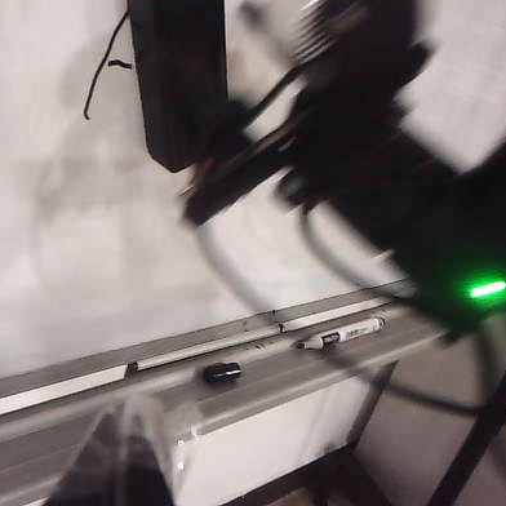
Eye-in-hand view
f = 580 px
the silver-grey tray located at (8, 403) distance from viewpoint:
438 mm
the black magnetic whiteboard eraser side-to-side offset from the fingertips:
right by 10 mm
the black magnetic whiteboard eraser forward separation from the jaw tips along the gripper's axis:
264 mm
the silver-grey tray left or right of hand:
left
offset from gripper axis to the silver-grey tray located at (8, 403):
left by 117 mm; down by 267 mm
